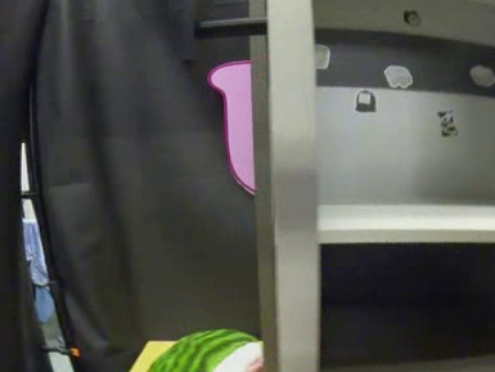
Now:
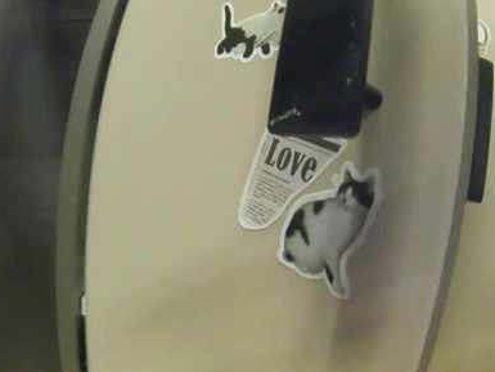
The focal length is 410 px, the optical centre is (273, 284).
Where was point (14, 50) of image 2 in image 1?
[135, 41]
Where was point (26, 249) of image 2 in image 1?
[182, 213]
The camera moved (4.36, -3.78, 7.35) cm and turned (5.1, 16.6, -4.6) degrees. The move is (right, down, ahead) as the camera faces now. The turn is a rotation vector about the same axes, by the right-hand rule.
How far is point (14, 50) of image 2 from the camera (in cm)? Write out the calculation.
Match in image 1: (135, 41)
Lens distortion: too large to triangulate
Depth ≈ 44.7 cm
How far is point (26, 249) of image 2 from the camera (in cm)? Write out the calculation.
Match in image 1: (182, 213)
Lens distortion: too large to triangulate
Depth ≈ 55.6 cm
